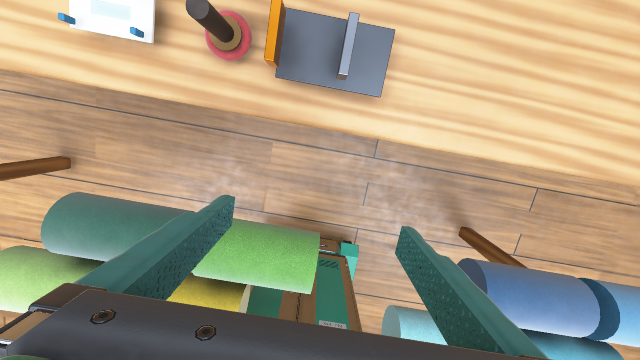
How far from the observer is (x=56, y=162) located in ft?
4.187

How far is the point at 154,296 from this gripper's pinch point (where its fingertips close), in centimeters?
11.9

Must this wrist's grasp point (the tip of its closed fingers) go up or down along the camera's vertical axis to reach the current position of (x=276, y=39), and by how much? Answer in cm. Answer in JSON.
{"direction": "up", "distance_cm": 27.4}

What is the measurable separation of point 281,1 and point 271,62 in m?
0.095

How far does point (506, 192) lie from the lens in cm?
139.2

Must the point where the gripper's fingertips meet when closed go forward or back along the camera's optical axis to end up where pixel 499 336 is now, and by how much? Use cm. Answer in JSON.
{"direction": "back", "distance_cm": 10.7}

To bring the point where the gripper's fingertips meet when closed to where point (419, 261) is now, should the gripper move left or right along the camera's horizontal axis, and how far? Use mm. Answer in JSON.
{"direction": "right", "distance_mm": 64}

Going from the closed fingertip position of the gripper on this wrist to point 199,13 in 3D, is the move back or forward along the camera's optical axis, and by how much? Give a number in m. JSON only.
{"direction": "forward", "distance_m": 0.202}

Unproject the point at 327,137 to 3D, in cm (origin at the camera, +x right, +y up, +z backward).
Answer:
(3.8, 21.4, -133.2)

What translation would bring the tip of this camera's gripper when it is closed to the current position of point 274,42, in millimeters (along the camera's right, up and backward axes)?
(-75, 269, -245)

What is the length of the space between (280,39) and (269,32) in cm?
3.7

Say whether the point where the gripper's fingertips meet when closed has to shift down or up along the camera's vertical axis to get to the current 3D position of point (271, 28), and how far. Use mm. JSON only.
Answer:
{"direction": "up", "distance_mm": 290}

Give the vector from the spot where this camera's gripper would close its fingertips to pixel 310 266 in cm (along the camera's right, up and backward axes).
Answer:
(-1.5, -12.0, -27.0)

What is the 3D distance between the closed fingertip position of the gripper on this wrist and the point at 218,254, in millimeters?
331

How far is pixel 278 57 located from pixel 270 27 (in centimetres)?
5.5

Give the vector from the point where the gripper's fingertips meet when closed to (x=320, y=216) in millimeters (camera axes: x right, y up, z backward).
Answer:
(5, -161, -1215)

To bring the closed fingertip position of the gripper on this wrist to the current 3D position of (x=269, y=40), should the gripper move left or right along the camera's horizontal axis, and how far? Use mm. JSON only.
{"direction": "left", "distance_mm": 83}

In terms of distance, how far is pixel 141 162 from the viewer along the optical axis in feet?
4.456

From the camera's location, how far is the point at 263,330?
67 millimetres

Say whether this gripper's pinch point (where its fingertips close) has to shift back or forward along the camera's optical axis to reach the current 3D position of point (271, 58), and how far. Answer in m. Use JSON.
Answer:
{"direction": "forward", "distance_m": 0.250}
